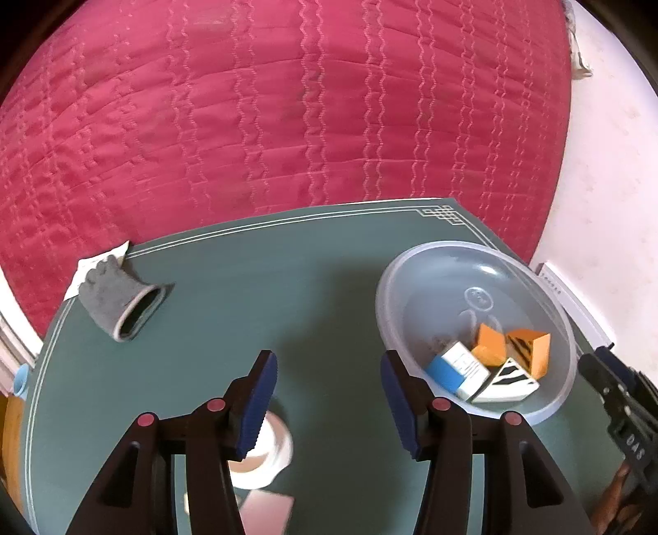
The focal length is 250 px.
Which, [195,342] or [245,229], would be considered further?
[245,229]

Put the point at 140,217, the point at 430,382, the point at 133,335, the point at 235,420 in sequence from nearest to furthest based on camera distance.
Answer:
the point at 235,420, the point at 430,382, the point at 133,335, the point at 140,217

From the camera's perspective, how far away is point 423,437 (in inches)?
2.55

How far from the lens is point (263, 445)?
0.136 meters

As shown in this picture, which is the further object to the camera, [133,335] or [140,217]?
[140,217]

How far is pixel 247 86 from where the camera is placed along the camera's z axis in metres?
0.265

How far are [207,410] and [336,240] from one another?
295 mm

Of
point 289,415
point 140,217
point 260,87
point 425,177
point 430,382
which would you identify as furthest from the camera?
point 425,177

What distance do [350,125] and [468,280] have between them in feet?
0.964

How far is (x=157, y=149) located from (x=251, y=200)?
188mm

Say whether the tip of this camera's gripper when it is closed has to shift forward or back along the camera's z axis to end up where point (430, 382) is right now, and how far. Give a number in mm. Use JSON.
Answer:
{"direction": "forward", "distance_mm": 22}

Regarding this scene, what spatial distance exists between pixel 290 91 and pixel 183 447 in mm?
411

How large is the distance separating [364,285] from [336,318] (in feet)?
0.184

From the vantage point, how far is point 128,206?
1.027 ft

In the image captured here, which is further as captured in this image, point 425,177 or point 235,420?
point 425,177

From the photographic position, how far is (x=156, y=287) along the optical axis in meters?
0.243

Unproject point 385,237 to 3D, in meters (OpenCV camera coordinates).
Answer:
(0.077, -0.072, 0.346)

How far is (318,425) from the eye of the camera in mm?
168

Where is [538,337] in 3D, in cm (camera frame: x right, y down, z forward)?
(18.2, 4.3, 16.2)

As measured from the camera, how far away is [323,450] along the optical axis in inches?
6.06

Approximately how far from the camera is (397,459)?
146 millimetres

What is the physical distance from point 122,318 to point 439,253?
14.15 inches

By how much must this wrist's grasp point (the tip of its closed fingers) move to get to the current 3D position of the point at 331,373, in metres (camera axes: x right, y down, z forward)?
(0.001, 0.035, 0.070)

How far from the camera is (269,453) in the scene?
133 millimetres

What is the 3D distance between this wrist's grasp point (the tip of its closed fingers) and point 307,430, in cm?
7.9

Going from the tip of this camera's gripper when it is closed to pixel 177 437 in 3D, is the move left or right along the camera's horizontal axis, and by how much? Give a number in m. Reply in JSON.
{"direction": "left", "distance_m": 0.050}

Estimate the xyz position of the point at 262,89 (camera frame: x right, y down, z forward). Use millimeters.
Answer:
(-98, -291, 275)
